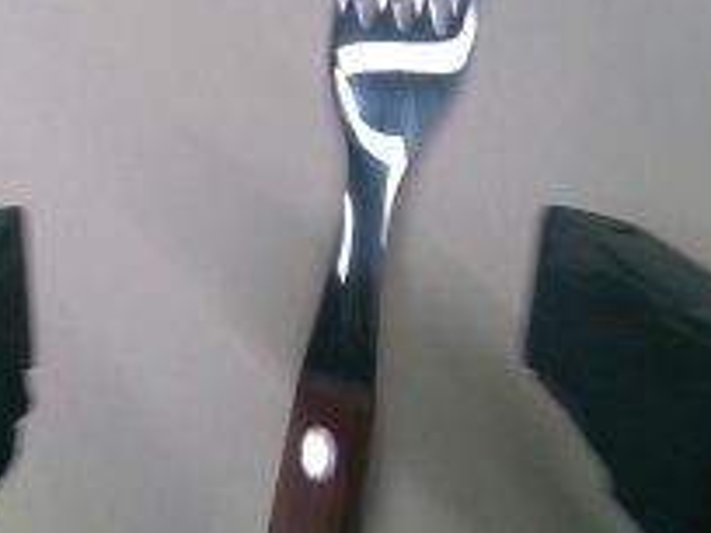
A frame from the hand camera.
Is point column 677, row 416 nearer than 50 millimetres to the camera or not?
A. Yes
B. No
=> B. No
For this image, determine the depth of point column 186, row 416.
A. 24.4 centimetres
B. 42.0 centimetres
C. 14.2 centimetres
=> C. 14.2 centimetres
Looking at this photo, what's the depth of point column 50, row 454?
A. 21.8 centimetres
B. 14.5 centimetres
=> B. 14.5 centimetres
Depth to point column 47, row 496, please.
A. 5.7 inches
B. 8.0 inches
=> A. 5.7 inches
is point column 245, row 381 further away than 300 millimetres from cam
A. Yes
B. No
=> B. No
